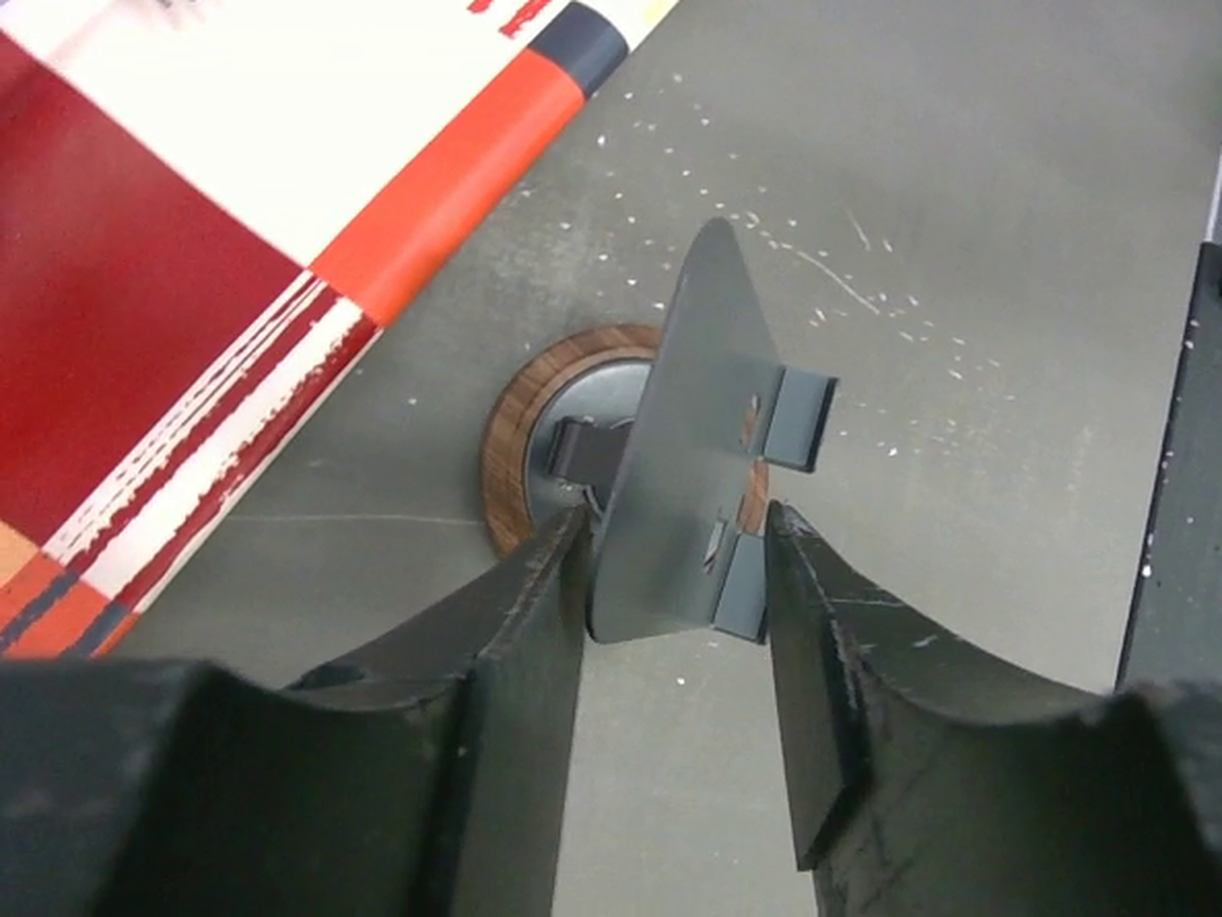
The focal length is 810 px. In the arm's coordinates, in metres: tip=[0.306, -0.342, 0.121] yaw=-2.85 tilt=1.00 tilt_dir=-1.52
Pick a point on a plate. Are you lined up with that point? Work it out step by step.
Plate: pixel (670, 526)
Spot straight below the gripper: (675, 527)
Gap right in the image ~ -0.005 m
Gap up in the image ~ 0.001 m
Image right, in the arm's axes = (cos(yaw), sin(yaw)) = (cos(-2.85), sin(-2.85)) = (-0.958, -0.287)
Image up, in the arm's axes = (-sin(yaw), cos(yaw)) = (0.287, -0.958)
Move = gap right * image right + gap up * image up = -0.005 * (-0.958, -0.287) + 0.001 * (0.287, -0.958) = (0.005, 0.000) m
Goal = tip + move = (0.306, -0.342) + (0.005, 0.000) = (0.311, -0.342) m
Distance to move = sqrt(0.005**2 + 0.000**2) = 0.005 m
Lined up (within 0.02 m)? 0.005 < 0.02, so yes
